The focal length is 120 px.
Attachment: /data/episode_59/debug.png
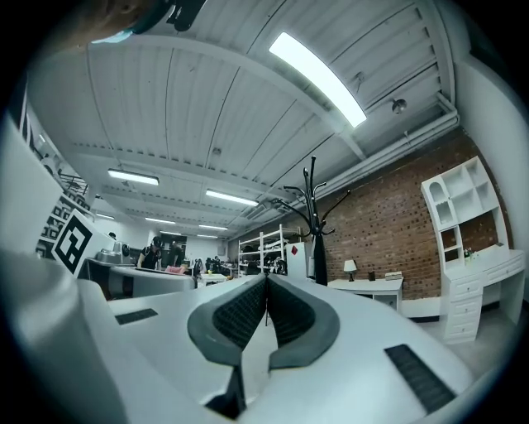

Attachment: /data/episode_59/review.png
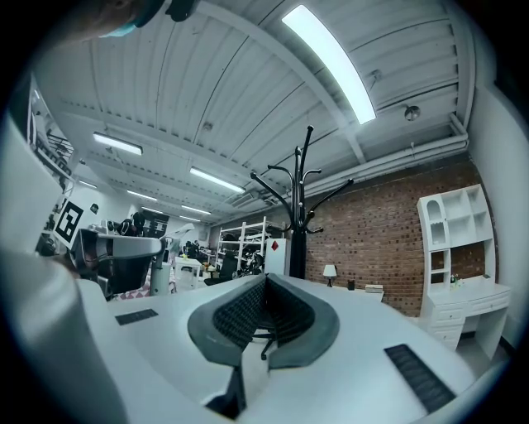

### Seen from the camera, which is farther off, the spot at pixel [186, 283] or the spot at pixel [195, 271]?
the spot at pixel [195, 271]

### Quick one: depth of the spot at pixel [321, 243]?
roughly 2.28 m

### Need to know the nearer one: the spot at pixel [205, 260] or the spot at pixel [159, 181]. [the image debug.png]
the spot at pixel [159, 181]

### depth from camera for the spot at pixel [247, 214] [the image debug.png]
roughly 4.48 m

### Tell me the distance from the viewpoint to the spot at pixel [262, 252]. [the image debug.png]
roughly 3.47 m

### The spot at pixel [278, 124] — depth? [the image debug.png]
roughly 1.50 m

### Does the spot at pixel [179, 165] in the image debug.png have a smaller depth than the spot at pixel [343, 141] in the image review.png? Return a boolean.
false

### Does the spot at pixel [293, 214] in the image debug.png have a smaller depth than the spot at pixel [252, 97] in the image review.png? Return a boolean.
false

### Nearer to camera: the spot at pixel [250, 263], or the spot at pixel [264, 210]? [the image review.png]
the spot at pixel [250, 263]

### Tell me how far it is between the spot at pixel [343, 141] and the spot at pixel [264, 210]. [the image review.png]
roughly 2.94 m

